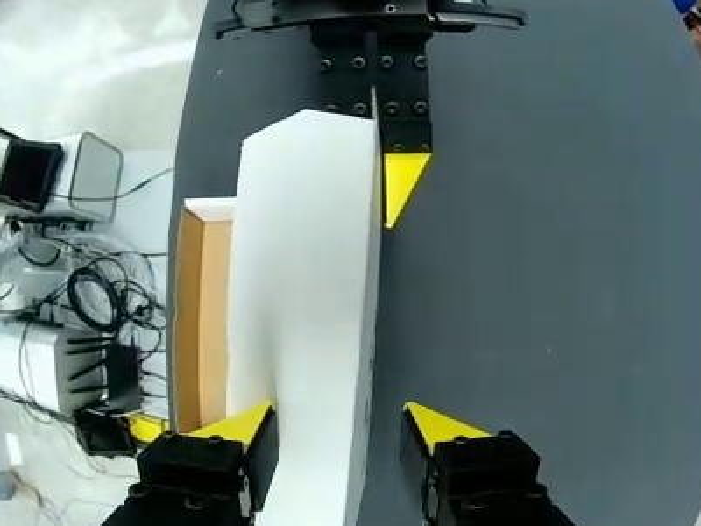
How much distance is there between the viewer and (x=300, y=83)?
11.63 inches

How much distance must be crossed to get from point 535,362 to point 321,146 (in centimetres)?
26.7

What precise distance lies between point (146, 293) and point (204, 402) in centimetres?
78.5

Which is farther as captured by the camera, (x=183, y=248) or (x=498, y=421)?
(x=498, y=421)

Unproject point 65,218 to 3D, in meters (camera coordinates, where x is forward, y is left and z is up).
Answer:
(0.822, 0.813, 0.130)

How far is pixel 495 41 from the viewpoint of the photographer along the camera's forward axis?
11.83 inches

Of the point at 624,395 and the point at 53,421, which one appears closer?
the point at 624,395

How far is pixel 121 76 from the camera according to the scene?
1067 mm

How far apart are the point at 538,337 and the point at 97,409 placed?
1226 millimetres

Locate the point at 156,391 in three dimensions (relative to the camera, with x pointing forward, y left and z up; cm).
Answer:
(91.3, 55.5, -37.4)

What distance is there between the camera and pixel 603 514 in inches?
10.50

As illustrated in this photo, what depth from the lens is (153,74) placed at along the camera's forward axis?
106.3 cm

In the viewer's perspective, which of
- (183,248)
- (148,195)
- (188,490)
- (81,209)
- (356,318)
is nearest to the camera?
(188,490)

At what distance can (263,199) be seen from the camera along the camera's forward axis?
0.372ft

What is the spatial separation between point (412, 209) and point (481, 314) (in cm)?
10.1

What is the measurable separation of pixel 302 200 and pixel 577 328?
11.32 inches

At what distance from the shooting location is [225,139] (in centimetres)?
29.2

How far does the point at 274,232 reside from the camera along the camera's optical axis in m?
0.11

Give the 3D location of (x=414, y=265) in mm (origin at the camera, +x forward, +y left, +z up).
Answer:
(285, -50, -2)

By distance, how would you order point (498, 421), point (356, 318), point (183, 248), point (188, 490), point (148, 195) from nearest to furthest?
point (188, 490)
point (356, 318)
point (183, 248)
point (498, 421)
point (148, 195)

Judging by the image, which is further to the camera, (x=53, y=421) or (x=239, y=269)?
(x=53, y=421)

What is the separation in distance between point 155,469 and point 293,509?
0.07 m

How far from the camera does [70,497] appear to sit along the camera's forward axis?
1.00 metres
